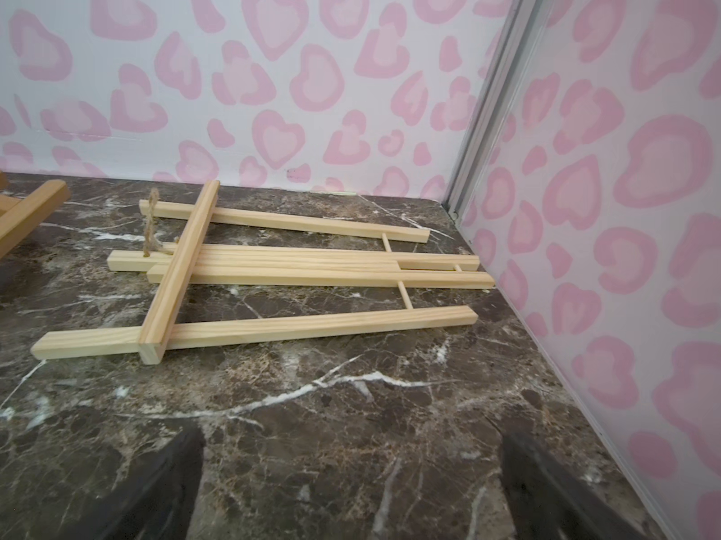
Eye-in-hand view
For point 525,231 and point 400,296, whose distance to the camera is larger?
Point 525,231.
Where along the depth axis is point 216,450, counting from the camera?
About 18.6 centimetres.
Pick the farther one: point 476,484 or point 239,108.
Point 239,108.
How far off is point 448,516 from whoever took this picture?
About 18.6 centimetres.
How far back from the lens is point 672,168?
About 26.3 centimetres.
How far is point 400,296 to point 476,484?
About 16.2 centimetres.
